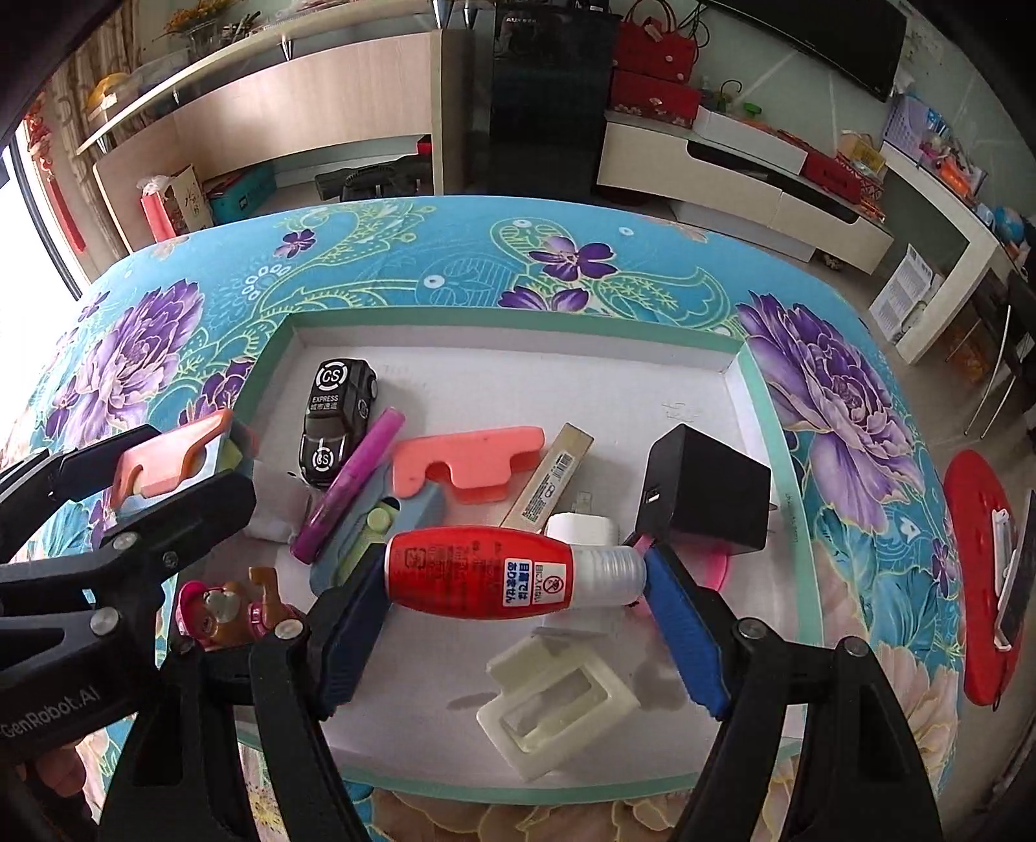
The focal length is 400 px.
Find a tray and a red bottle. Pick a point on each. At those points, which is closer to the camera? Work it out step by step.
Tray: pixel (518, 318), depth: about 21.7 cm
Red bottle: pixel (479, 570), depth: about 10.4 cm
Depths: 10.4 < 21.7
Closer to the camera: red bottle
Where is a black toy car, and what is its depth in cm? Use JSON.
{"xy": [332, 415], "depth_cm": 17.5}
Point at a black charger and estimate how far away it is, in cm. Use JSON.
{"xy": [703, 495], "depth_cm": 13.6}
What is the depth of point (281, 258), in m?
0.279
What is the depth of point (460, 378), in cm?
22.3
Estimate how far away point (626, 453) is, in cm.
20.2
